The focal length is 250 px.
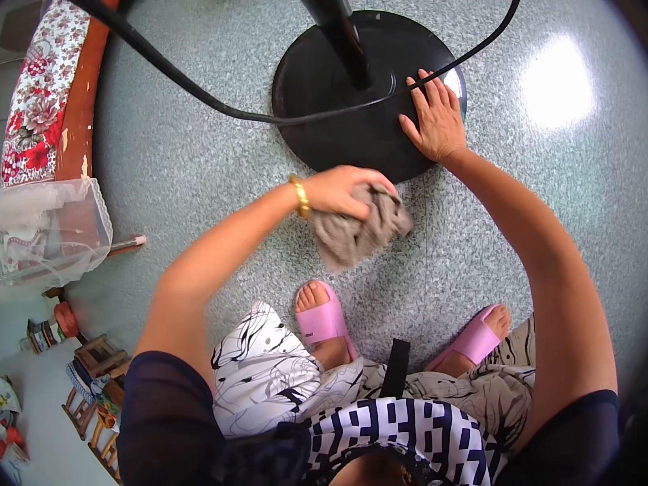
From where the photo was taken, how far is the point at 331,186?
0.31 m

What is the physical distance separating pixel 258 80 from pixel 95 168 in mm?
1023

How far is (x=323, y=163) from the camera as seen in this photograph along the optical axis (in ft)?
1.53

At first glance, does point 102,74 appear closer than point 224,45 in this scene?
No

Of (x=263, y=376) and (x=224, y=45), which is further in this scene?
(x=224, y=45)

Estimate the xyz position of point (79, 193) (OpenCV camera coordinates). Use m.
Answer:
(-0.695, -0.137, 0.445)

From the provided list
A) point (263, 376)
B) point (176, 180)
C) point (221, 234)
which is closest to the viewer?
point (263, 376)

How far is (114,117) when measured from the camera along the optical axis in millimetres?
682

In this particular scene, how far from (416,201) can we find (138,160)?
0.85 metres

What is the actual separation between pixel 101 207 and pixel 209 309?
451mm

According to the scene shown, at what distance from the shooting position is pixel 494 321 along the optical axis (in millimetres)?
394

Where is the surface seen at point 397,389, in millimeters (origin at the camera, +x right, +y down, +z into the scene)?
(107, 206, 297)

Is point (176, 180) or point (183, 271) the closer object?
point (183, 271)

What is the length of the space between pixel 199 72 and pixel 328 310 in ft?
2.24

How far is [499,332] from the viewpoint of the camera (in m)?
0.40

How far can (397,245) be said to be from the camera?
17.84 inches

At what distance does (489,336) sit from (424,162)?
36.5 centimetres

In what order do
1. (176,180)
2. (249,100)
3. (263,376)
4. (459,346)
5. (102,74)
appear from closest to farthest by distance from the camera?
(263,376) → (459,346) → (249,100) → (176,180) → (102,74)

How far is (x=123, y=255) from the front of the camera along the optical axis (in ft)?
2.57

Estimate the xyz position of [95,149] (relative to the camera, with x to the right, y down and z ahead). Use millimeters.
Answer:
(-1113, -459, 772)

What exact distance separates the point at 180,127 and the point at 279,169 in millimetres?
355

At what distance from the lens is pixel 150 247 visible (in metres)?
0.70

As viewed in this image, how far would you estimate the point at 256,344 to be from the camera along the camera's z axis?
26.5 centimetres
